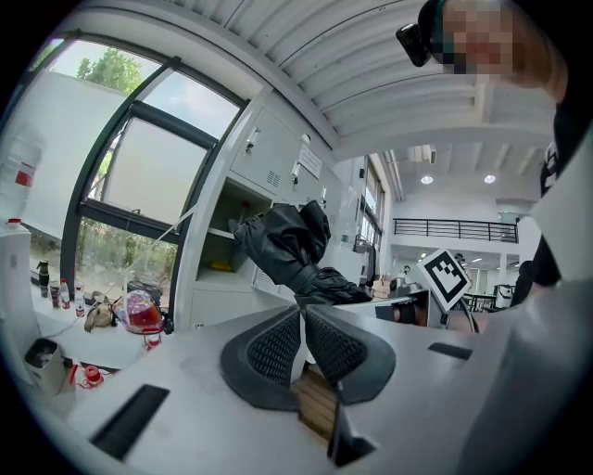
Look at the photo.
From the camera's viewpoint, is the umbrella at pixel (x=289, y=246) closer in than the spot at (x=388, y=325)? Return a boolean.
false

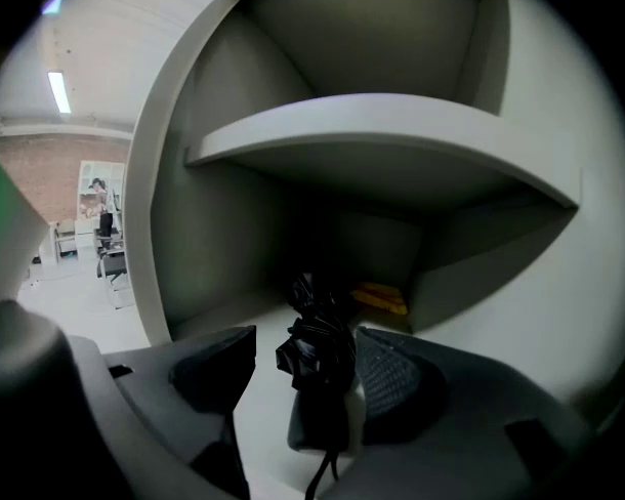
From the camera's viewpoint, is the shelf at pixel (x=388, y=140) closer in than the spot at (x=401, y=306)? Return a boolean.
true

